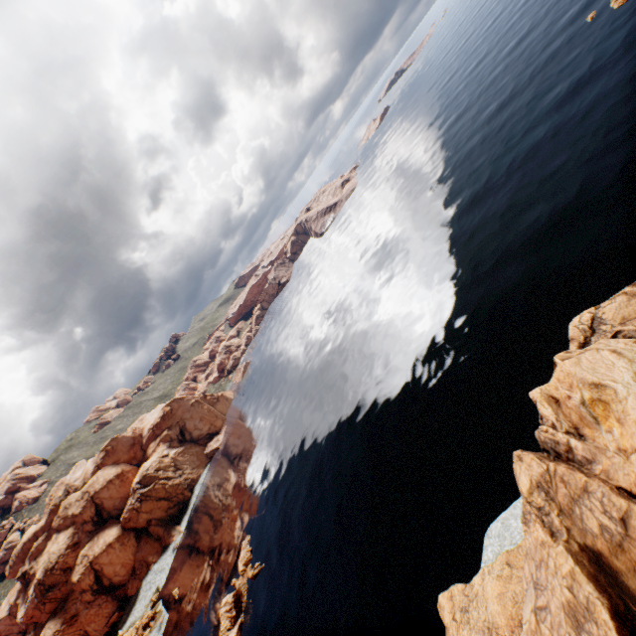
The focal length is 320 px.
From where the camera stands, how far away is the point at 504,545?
2317 centimetres

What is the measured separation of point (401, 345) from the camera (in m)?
48.0

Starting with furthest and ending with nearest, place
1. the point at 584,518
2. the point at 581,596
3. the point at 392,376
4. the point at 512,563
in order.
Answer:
the point at 392,376 > the point at 512,563 > the point at 584,518 > the point at 581,596

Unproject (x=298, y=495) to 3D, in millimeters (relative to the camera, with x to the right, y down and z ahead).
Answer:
(-2976, 27246, 48844)

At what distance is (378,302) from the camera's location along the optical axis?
205 ft

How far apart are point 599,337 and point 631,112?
3835cm

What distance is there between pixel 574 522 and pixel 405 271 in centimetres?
5146

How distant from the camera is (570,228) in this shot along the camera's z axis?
112 feet

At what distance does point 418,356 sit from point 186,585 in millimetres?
66342

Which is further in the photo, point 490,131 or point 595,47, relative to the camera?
point 490,131

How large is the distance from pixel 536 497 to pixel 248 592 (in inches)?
1907

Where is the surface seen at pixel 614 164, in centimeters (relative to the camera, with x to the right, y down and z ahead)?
(3174, -1643, 3403)

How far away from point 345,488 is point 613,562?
3475cm

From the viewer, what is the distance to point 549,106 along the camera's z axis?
5053 cm

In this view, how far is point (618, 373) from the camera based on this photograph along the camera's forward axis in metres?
10.5

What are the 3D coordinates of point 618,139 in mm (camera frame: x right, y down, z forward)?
(33500, -19878, 35438)

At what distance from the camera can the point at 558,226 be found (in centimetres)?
3569

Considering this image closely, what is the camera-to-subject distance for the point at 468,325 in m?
38.8

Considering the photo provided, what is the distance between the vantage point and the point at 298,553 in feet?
137

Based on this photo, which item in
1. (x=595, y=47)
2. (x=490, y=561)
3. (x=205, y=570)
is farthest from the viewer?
(x=205, y=570)

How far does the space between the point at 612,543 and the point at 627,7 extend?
2977 inches

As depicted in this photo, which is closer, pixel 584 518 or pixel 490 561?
pixel 584 518

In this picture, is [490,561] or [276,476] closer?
[490,561]
